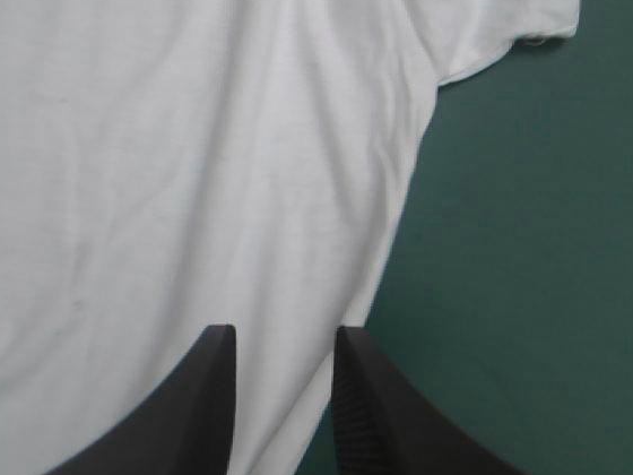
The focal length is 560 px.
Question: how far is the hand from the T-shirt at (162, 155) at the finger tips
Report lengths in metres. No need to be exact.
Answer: 0.15 m

